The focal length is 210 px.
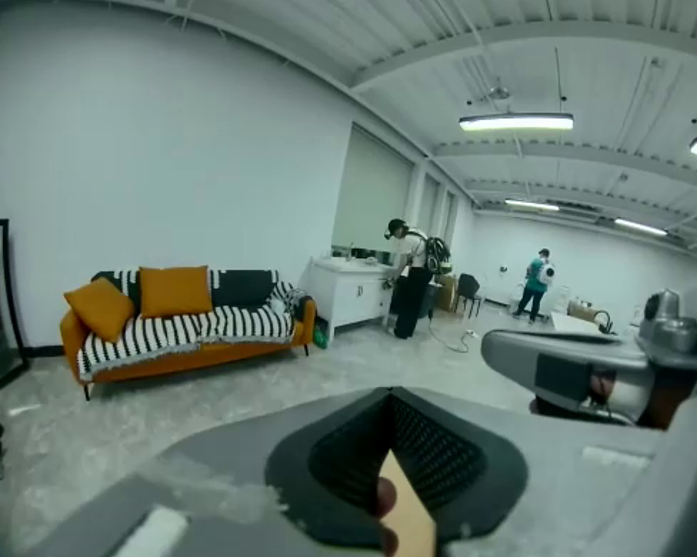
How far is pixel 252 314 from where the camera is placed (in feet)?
5.21

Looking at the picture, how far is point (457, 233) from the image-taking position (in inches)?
179.56

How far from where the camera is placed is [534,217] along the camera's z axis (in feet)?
11.89

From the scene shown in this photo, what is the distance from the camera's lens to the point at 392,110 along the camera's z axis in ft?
7.46

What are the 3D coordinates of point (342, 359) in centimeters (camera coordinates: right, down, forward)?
(-6.8, 71.2, 185.2)

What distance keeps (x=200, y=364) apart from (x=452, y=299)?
3735 millimetres

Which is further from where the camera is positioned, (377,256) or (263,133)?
(377,256)

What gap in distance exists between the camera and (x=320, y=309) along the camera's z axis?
222.8 cm

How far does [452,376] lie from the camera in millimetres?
1702

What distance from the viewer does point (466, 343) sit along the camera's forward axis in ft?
7.87

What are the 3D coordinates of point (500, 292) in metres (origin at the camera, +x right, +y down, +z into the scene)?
(3.654, 0.337, 4.424)

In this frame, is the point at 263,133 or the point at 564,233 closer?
the point at 263,133

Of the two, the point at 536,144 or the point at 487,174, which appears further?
the point at 487,174

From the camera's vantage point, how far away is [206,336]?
121.4 cm

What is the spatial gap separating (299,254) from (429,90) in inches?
89.10

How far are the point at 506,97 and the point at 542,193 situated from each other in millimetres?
2940

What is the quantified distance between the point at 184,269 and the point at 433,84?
2.82 metres

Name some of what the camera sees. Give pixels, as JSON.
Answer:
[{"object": "table", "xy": [410, 536]}]
